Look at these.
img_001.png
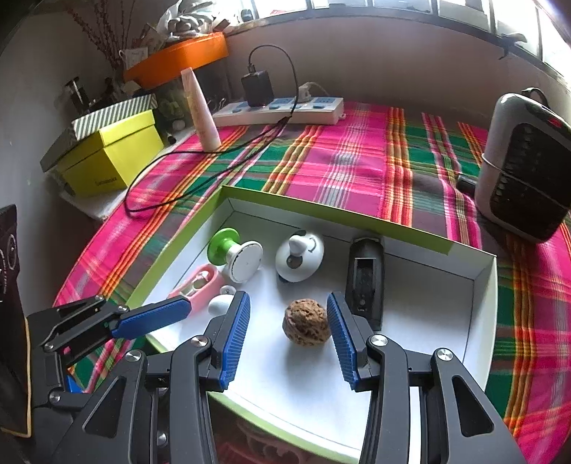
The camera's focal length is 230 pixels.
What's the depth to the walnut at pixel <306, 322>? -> Around 4.8 inches
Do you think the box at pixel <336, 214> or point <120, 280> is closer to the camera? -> The box at pixel <336, 214>
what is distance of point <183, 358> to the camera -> Around 2.5 inches
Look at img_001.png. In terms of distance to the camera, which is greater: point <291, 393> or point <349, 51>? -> Point <349, 51>
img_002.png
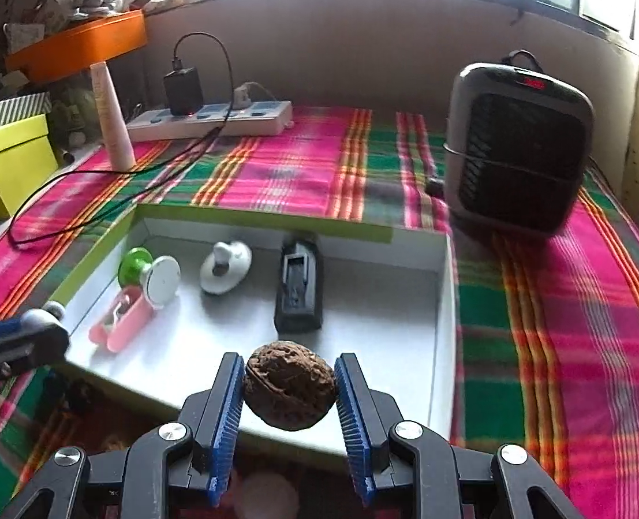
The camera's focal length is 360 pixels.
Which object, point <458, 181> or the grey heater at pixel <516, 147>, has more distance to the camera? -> Point <458, 181>
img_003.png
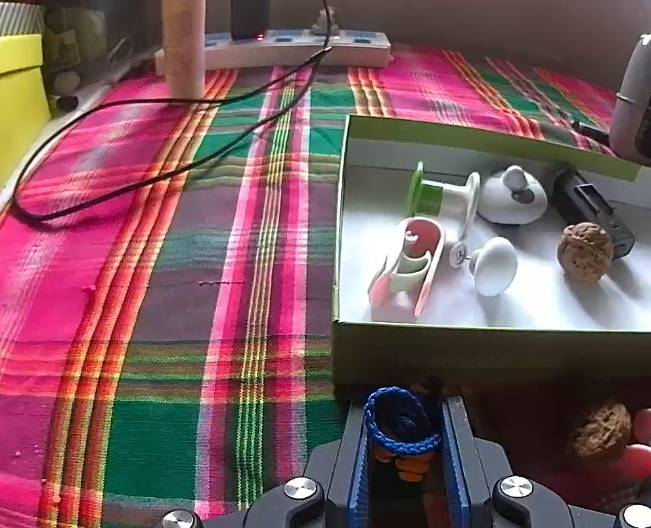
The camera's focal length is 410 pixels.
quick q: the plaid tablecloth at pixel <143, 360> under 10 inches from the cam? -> Yes
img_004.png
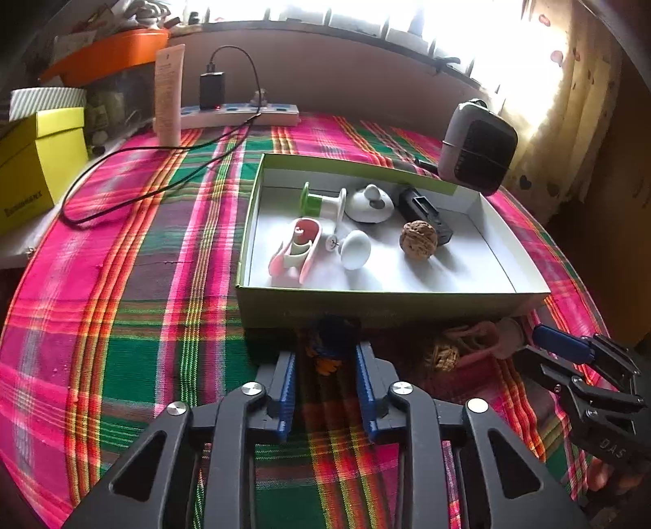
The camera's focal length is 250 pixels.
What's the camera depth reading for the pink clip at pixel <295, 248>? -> Around 6.1 inches
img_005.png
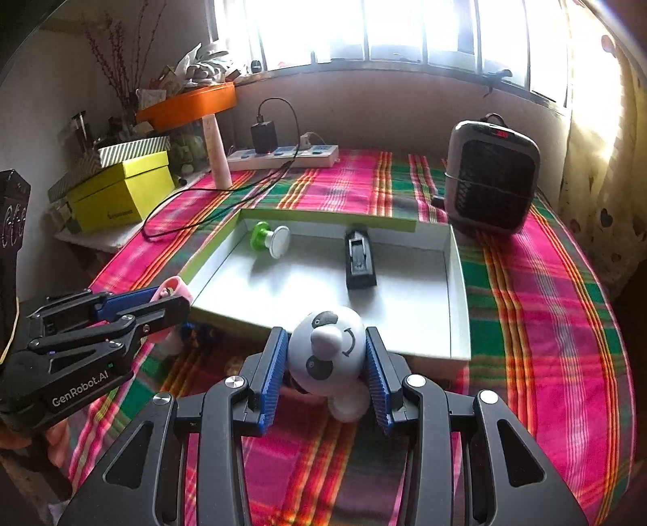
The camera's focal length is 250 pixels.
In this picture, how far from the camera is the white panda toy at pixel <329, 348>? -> Around 4.1 inches
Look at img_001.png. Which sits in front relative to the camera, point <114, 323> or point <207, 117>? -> Point <114, 323>
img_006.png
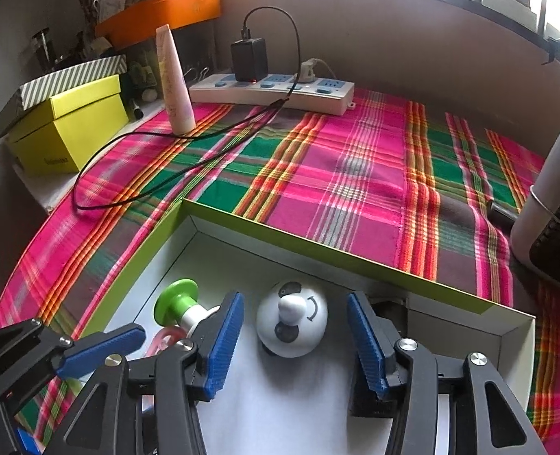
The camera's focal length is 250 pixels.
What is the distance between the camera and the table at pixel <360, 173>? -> Around 8.4 inches
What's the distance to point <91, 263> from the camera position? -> Around 7.0 inches
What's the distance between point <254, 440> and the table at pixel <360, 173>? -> Around 8.5 inches
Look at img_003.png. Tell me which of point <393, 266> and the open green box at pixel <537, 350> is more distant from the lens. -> Point <393, 266>
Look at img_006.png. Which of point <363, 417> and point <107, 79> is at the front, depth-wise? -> Point <363, 417>
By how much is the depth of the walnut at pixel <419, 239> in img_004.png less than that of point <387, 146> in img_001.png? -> 3.9 inches
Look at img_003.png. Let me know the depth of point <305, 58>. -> Around 15.1 inches
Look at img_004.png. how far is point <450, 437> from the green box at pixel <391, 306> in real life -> Around 2.9 inches
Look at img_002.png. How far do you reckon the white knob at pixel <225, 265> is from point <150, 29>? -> Around 23.8 inches
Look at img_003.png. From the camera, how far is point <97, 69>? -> Around 16.1 inches
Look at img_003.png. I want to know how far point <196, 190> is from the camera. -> Around 8.9 inches
